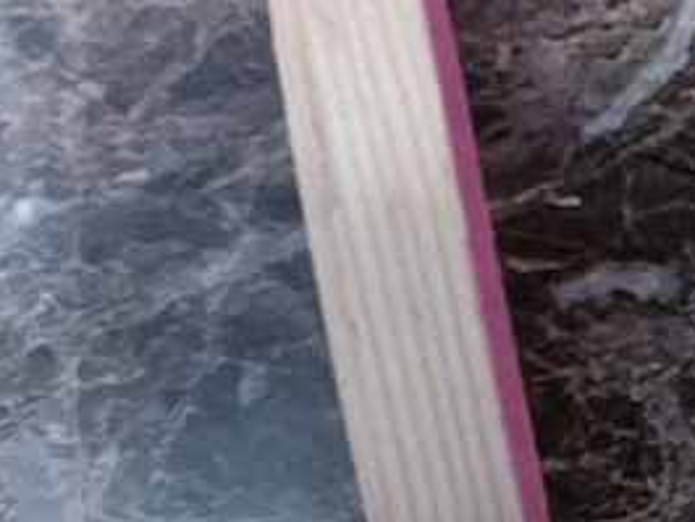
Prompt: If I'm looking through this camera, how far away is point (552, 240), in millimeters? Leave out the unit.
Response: 106

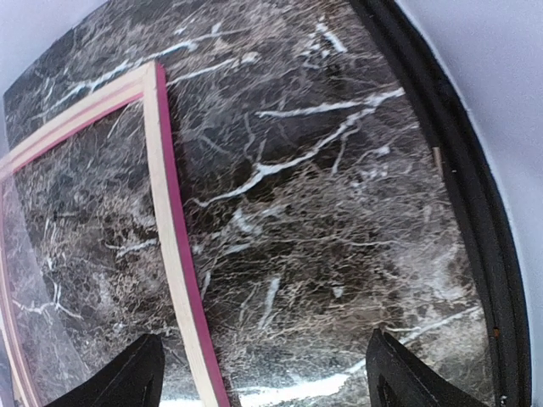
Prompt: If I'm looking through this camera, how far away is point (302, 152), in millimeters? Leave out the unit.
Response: 211

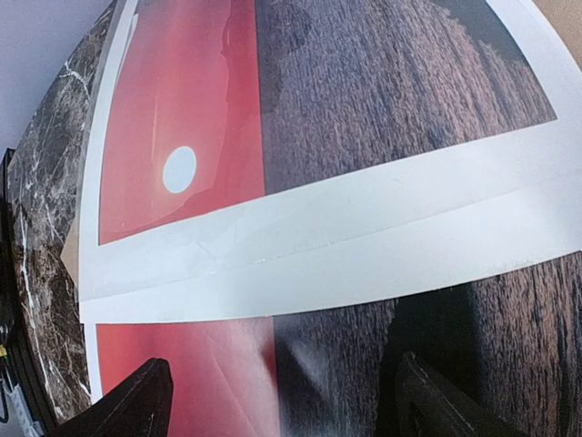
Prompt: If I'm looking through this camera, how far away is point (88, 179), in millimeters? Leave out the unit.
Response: 206

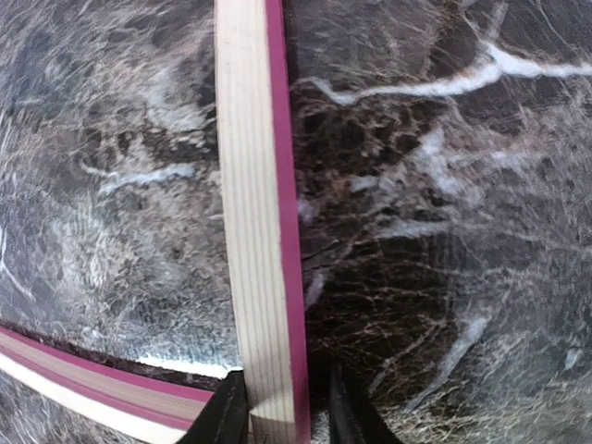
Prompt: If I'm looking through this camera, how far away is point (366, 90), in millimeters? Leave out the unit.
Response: 86

